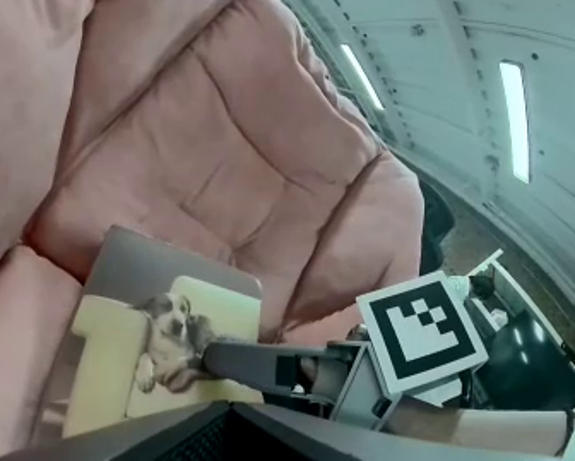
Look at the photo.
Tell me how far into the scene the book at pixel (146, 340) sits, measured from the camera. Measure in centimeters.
16.5
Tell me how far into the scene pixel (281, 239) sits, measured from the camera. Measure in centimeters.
40.9
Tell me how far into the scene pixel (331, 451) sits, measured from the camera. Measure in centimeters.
6.1
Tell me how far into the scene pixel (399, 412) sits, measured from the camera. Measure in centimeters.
12.4
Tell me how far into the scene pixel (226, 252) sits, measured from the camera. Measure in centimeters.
35.5
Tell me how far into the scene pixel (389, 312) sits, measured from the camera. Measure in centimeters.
15.7
